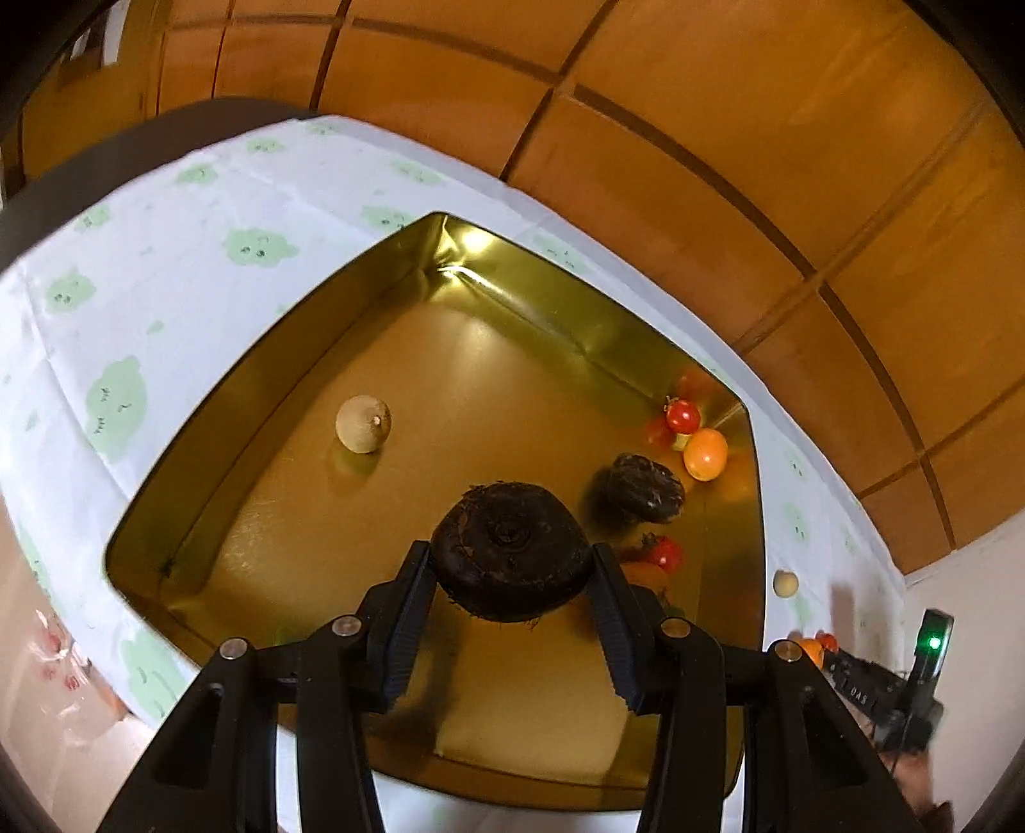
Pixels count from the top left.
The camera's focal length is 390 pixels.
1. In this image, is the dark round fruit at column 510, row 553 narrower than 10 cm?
yes
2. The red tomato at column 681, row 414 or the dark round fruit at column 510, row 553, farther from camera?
The red tomato is the farther one.
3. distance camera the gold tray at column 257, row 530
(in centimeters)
The camera is 14.4 cm from the gold tray at column 257, row 530.
